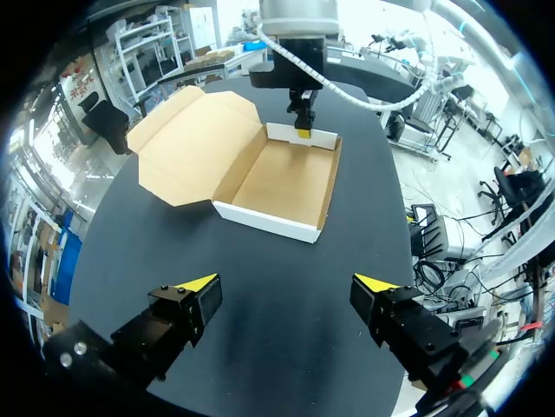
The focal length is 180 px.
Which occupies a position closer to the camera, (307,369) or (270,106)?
(307,369)

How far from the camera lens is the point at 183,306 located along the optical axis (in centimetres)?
6.7

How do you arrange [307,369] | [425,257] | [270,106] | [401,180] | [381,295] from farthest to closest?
[401,180] > [425,257] > [270,106] > [307,369] > [381,295]

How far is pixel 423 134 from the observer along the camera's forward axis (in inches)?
47.90

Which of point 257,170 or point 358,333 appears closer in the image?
point 358,333

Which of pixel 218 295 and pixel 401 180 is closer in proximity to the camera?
pixel 218 295

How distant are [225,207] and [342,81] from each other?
3.787 ft

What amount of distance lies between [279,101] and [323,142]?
0.26m

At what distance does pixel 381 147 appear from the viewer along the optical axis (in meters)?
0.36

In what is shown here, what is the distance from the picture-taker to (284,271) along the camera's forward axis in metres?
0.23

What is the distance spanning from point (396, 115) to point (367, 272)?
70.53 inches

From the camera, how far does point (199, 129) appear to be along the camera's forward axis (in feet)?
0.79

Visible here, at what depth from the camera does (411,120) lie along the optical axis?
4.094 ft

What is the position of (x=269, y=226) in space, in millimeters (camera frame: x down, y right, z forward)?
(15, -21, 239)

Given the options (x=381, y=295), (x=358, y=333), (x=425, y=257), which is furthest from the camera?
(x=425, y=257)

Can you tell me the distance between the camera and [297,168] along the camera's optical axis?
0.32 m

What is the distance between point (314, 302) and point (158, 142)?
0.30m

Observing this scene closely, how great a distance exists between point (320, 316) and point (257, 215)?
150 mm

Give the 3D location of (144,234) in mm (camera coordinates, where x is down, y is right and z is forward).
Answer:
(36, -253, 254)

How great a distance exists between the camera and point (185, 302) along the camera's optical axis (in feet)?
0.23

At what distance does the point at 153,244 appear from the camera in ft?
0.81

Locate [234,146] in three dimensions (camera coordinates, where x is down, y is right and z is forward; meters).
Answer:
(-0.110, -0.082, 0.272)

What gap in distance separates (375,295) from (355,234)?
0.19m
